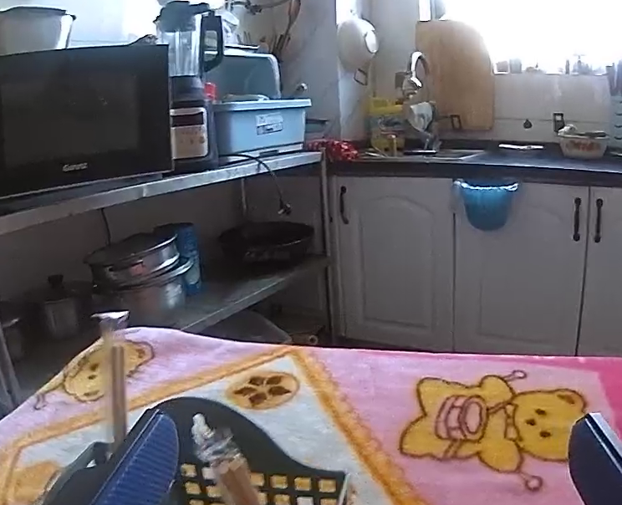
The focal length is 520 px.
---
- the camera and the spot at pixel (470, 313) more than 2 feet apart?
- Yes
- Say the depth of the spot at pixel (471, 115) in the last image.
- I'd say 6.3 feet.
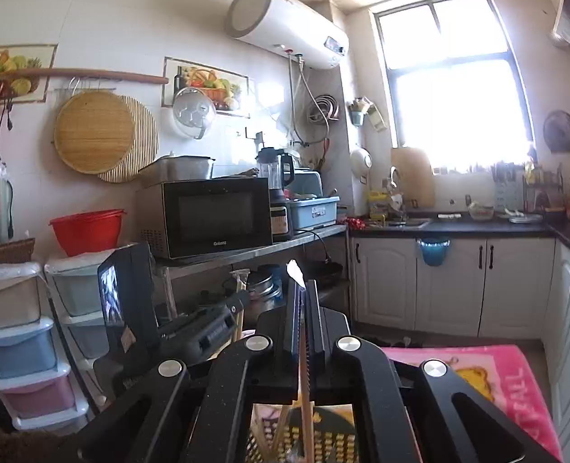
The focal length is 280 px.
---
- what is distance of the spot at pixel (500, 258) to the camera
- Somewhere near 3.7 feet.
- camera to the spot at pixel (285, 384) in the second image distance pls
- It's roughly 0.2 feet from the lens.
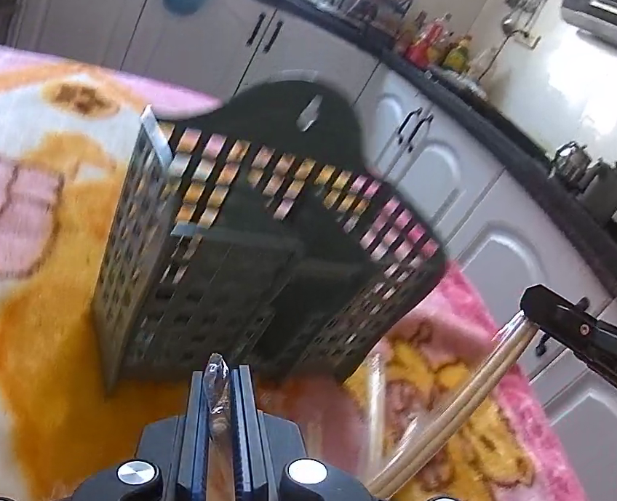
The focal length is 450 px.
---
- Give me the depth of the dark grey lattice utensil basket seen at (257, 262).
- About 0.6 feet.
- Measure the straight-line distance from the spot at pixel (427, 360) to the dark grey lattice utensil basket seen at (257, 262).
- I'd say 0.9 feet.
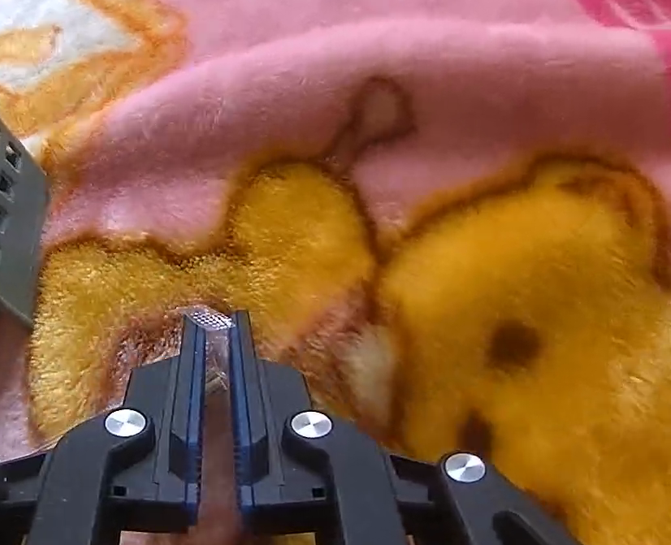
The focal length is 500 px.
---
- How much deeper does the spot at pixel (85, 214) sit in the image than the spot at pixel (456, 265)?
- 0.1 feet farther.
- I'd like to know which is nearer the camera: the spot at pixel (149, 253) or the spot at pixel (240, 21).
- I'd say the spot at pixel (149, 253).
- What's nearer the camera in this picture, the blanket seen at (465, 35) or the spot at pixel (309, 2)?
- Closer: the blanket seen at (465, 35)
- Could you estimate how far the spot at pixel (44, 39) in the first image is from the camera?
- 2.7 feet, roughly.
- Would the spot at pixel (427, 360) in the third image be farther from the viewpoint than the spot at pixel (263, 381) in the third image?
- Yes
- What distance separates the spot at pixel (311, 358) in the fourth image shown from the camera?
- About 0.4 feet from the camera.
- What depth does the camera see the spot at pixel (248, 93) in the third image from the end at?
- Close to 5.2 feet.
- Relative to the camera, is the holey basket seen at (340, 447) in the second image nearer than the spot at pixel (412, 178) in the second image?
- Yes
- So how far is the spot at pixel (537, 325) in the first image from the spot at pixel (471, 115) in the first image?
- The distance is about 3.0 feet.
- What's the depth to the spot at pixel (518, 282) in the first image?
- I'd estimate 4.8 feet.
